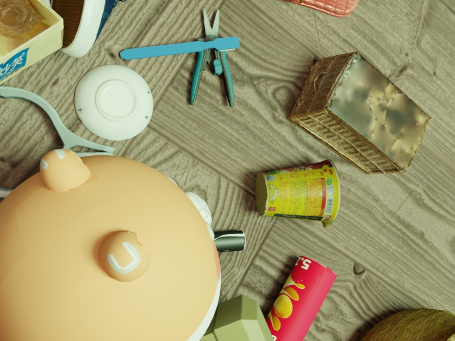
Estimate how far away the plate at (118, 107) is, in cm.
73.1
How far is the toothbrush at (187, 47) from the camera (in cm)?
76.6
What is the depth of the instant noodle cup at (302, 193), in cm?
82.5
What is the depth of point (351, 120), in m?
0.802
